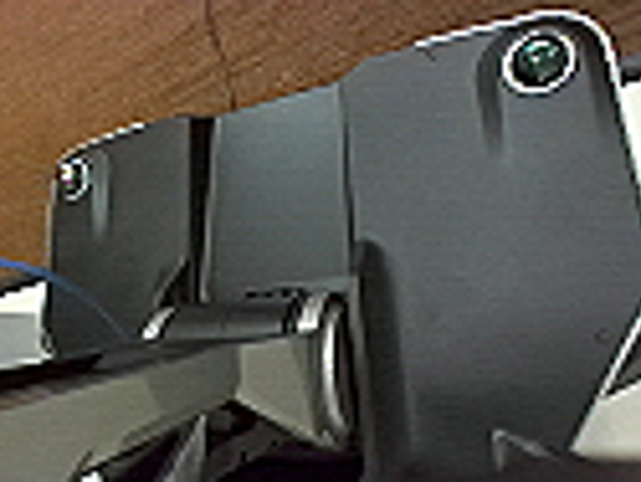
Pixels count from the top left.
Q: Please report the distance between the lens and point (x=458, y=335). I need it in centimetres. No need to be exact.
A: 40 cm
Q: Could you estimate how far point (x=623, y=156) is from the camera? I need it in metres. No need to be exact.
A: 0.38 m
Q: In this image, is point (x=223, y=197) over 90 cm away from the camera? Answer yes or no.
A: no
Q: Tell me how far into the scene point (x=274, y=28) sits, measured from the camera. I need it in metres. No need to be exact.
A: 0.78 m
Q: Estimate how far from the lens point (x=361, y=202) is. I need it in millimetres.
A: 441 mm
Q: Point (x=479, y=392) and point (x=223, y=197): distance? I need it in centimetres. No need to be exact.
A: 34 cm
